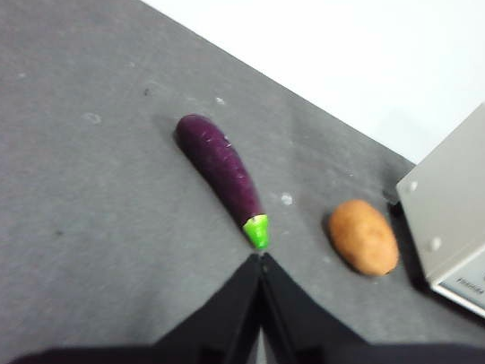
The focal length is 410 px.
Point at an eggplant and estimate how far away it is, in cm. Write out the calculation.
Location: (221, 175)
Edge pixels: (213, 190), (244, 167)
Size in the image = √((244 − 213)² + (190 − 167)²) = 39 px
Real size ≈ 3.9 cm
Depth = focal length × real size ÷ size in the image = 410 × 3.9 ÷ 39 = 41.0 cm
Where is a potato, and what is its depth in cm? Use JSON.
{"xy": [362, 236], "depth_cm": 43.5}
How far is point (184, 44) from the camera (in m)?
0.639
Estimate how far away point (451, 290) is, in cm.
47.2
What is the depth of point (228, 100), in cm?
58.7
